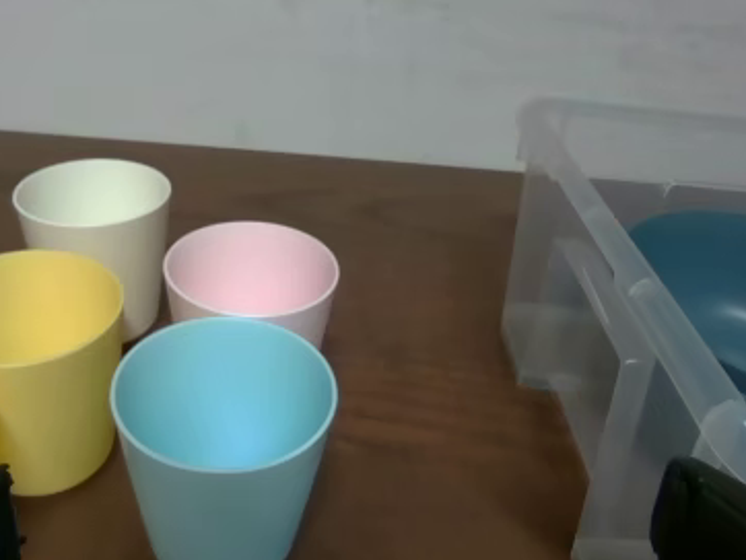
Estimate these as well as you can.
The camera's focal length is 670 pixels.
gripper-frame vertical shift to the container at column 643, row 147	0.032 m down
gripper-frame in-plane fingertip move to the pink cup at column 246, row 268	0.042 m left, 0.094 m down
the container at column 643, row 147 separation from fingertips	0.335 m
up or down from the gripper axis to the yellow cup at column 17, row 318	down
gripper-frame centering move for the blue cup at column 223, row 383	0.041 m left, 0.096 m down
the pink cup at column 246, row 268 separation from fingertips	0.278 m
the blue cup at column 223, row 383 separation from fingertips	0.188 m
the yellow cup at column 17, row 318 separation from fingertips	0.261 m
